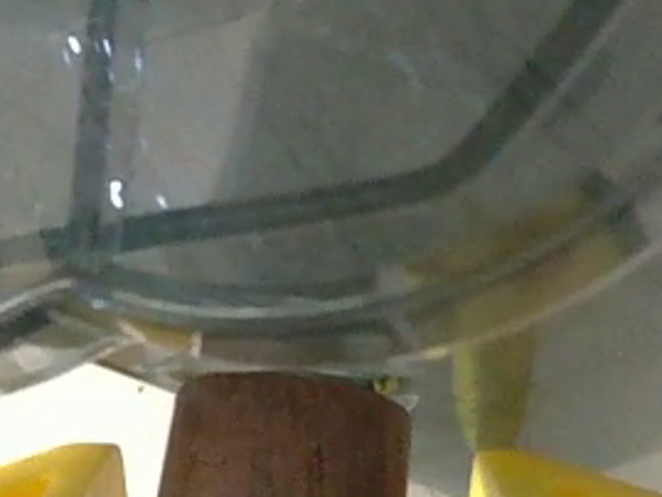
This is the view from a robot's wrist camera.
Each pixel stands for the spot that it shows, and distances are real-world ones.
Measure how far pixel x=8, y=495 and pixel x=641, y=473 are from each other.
8.1 centimetres
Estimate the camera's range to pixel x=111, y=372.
15.7 centimetres
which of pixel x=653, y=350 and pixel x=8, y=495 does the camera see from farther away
Pixel x=653, y=350
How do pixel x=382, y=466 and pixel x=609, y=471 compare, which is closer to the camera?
Pixel x=382, y=466
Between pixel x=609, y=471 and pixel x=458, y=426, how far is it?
2.0 centimetres
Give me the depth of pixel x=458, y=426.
13.7 centimetres
